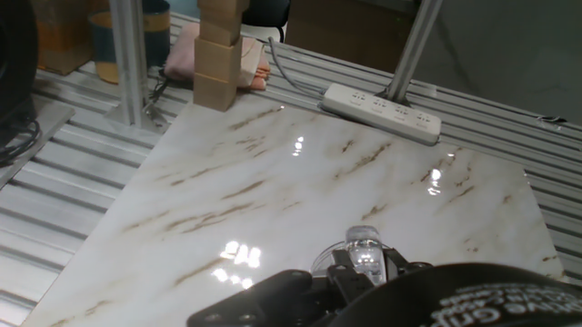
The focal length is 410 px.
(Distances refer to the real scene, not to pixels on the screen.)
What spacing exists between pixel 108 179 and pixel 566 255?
655 millimetres

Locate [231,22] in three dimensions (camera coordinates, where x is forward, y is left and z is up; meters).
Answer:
(0.618, 0.098, 0.215)

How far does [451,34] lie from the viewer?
75.08 inches

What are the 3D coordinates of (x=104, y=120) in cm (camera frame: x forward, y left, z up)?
(64.3, 30.0, 7.1)

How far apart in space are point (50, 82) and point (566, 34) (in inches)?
74.67

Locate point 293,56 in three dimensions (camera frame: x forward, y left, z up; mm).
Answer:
(935, 8, 248)

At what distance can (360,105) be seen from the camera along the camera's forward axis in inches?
30.08

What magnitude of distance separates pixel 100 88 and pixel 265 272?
45.1 cm

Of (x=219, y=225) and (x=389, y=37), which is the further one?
(x=389, y=37)

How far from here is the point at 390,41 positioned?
2219 millimetres

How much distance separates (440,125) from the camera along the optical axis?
762 millimetres

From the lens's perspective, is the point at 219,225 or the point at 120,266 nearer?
the point at 120,266

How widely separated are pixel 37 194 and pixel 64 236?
80mm

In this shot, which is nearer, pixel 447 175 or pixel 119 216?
pixel 119 216

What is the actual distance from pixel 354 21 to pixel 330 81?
4.847 ft

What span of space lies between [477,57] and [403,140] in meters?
1.416

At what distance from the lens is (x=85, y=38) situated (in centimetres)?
73.9

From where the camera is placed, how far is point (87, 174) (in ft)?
1.815

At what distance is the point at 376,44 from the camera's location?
225.5cm

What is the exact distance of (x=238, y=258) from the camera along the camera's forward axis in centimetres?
49.0

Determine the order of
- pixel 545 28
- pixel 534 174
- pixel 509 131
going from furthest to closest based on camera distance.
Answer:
pixel 545 28 > pixel 509 131 > pixel 534 174

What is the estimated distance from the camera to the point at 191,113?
69.2 centimetres

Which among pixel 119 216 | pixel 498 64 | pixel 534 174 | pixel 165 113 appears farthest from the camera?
pixel 498 64
